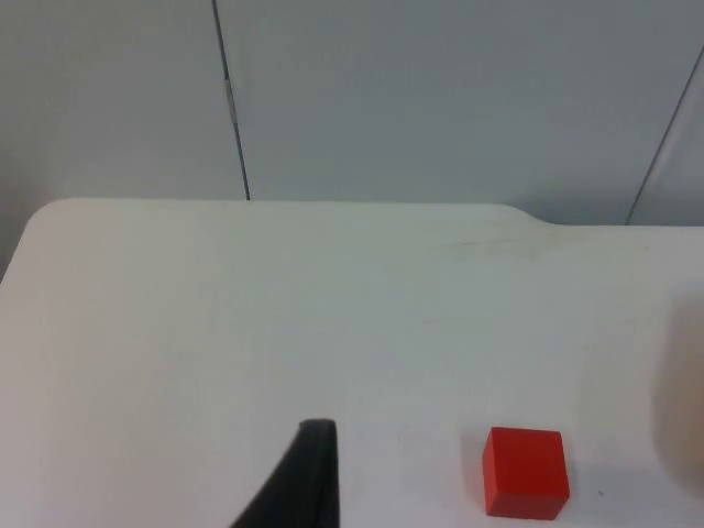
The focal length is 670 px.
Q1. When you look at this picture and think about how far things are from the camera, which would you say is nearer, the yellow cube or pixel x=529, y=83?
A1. I can't see the yellow cube here.

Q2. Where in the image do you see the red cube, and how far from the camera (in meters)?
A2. x=527, y=472, 0.466 metres

